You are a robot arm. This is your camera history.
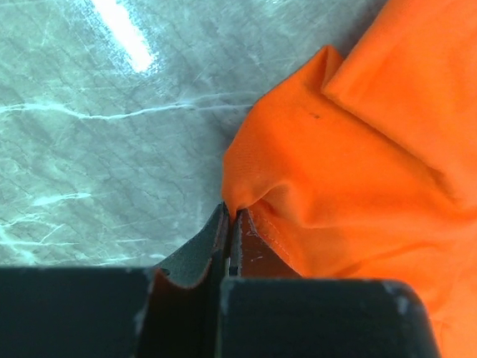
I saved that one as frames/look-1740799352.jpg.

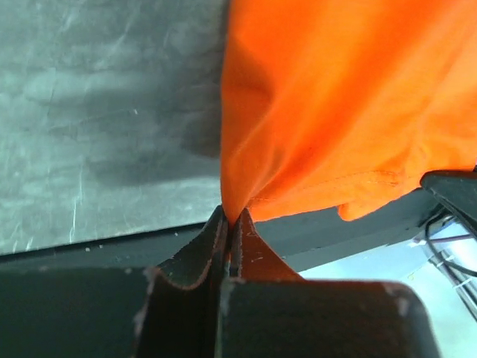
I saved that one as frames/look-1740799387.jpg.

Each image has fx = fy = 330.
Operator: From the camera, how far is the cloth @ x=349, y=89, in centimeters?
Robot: 14.4 cm.
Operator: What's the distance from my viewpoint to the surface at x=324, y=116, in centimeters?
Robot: 15.0 cm.
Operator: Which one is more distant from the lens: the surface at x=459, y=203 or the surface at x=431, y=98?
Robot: The surface at x=459, y=203.
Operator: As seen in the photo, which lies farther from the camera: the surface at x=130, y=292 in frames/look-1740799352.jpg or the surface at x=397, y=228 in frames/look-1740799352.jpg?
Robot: The surface at x=397, y=228 in frames/look-1740799352.jpg.
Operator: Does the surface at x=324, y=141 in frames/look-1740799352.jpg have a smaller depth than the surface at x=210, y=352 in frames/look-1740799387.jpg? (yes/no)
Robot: No.
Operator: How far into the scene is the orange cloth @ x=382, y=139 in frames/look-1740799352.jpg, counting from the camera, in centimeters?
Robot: 14.5 cm.
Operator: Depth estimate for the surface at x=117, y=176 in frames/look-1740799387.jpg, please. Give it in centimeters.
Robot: 13.9 cm.
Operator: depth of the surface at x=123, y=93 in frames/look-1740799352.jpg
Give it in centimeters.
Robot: 13.3 cm.
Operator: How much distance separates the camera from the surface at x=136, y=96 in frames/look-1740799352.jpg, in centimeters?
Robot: 13.4 cm.
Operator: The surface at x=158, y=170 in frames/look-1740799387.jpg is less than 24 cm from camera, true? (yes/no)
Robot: Yes.
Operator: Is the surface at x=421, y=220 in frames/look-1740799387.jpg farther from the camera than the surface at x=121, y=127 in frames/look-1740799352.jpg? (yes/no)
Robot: Yes.
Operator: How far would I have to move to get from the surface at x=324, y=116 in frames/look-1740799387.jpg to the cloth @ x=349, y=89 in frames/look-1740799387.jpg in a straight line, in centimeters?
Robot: 1.6 cm.
